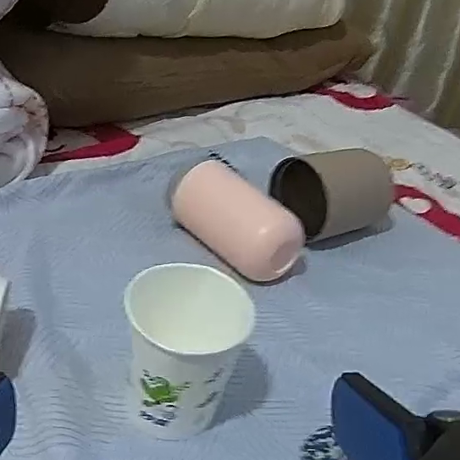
In the camera's image, would moving the small white paper cup located at (x=190, y=313) straight to the left head it toward the taupe cup located at (x=340, y=191)?
=> No
To crop the taupe cup located at (x=340, y=191) out of this picture while leaving the small white paper cup located at (x=190, y=313) in, which edge, left or right, should the crop come from?
=> Right
